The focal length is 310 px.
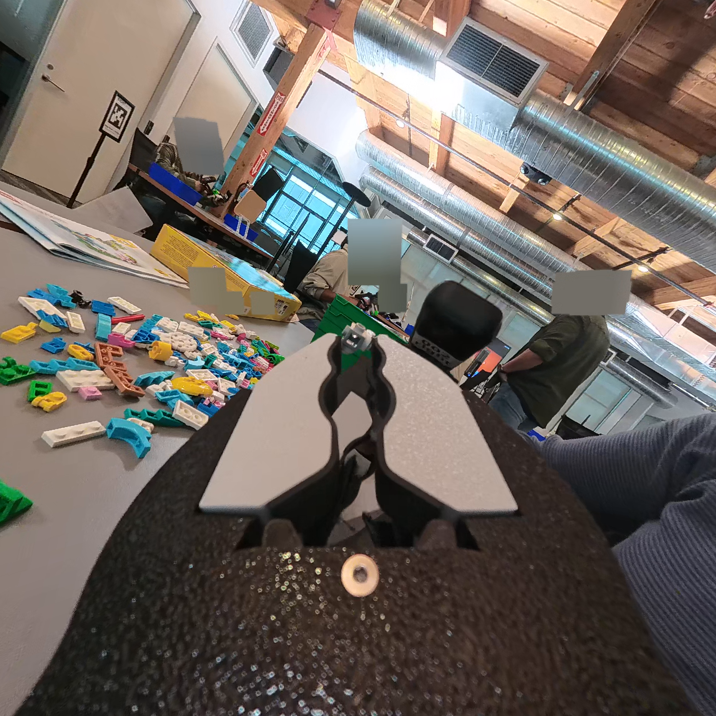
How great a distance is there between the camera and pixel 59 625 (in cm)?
9.5

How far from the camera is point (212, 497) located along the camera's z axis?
0.064 meters

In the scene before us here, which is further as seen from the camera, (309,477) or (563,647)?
(309,477)

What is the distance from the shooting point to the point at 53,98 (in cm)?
279.4

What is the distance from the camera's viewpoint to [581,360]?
5.254 feet

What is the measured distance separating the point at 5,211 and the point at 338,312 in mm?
443

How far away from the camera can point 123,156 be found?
3499 mm

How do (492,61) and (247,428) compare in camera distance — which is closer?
(247,428)

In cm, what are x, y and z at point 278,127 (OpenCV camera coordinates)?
(-86.2, -246.8, 334.6)

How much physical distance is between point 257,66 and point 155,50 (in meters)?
1.370

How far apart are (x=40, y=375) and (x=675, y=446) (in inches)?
19.70

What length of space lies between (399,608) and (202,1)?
514.9 centimetres

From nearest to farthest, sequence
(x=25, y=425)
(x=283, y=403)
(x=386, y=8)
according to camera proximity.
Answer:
1. (x=283, y=403)
2. (x=25, y=425)
3. (x=386, y=8)

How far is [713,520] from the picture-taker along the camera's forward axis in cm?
22.5

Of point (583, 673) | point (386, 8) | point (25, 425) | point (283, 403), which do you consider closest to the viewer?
point (583, 673)

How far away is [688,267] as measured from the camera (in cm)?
364.7

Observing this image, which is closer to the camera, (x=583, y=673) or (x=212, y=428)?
(x=583, y=673)

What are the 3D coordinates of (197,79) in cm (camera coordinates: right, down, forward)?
(-188.2, -324.8, 364.2)

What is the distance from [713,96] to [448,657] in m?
3.812

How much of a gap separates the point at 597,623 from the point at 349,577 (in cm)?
3.9

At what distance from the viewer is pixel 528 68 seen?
216.6 cm

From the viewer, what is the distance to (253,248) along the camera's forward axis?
2702 mm

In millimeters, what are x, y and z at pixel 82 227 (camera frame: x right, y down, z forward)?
(-387, -181, 432)
